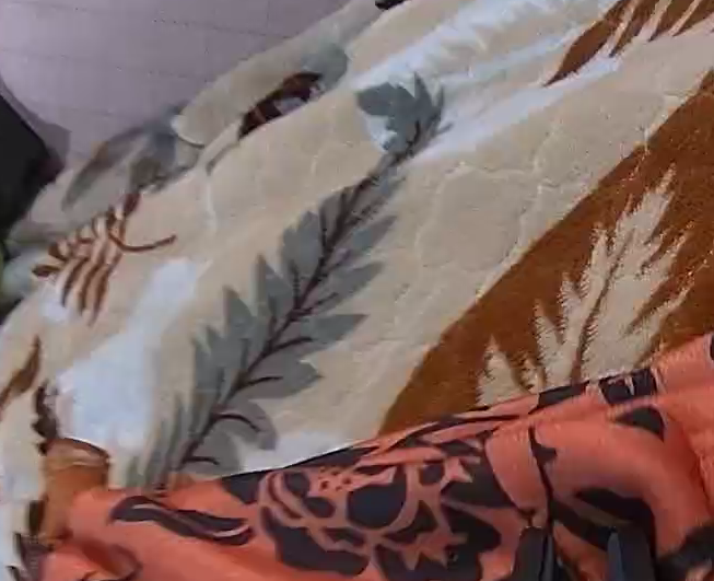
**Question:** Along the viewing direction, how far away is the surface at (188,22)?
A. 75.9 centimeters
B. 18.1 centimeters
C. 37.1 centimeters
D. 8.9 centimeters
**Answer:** C

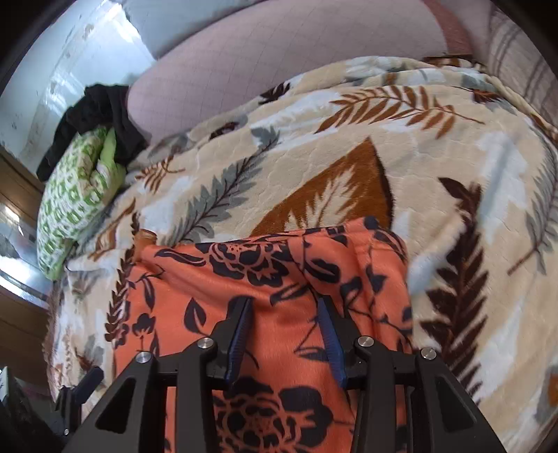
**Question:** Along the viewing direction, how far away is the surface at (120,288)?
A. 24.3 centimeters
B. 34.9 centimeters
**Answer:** A

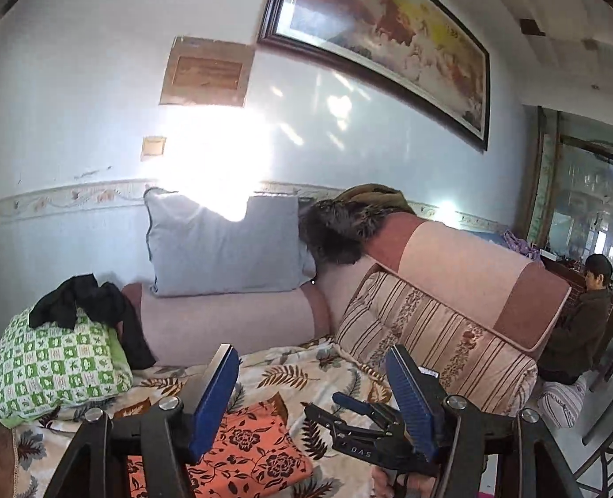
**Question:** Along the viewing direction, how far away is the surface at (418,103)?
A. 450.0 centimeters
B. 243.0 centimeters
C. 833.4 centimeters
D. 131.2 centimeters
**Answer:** D

